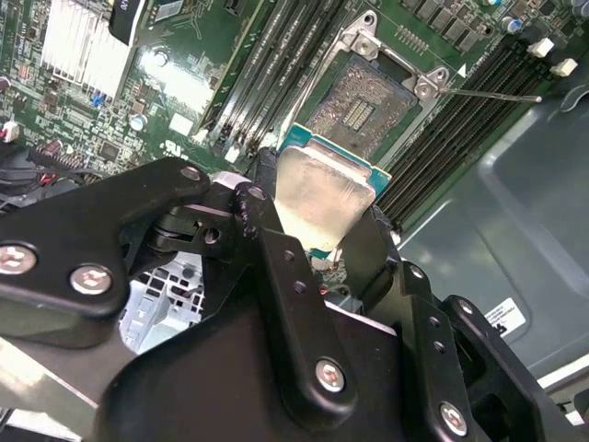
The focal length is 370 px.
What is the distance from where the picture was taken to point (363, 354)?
8.0 cm

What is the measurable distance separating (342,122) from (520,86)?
4.32 inches

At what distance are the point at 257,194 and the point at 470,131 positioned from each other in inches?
7.34

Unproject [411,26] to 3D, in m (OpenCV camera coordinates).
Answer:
(0.068, -0.110, 0.206)

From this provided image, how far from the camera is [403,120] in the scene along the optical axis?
236 millimetres

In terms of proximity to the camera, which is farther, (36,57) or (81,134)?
(81,134)

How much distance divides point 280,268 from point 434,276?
0.191m

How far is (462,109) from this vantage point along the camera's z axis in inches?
9.12

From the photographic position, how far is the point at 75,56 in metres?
0.211

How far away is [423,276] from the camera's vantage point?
119mm

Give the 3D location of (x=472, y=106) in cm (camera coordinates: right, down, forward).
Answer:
(11.3, -7.1, 22.8)

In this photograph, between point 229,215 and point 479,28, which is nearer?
point 229,215

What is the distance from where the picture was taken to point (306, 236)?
159 millimetres

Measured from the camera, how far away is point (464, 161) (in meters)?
0.252

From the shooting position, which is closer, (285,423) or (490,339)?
(285,423)

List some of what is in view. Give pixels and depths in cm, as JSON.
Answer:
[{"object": "cpu", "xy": [322, 189], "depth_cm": 14.4}]

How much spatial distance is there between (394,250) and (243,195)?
57mm

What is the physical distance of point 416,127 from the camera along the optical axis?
0.238 metres
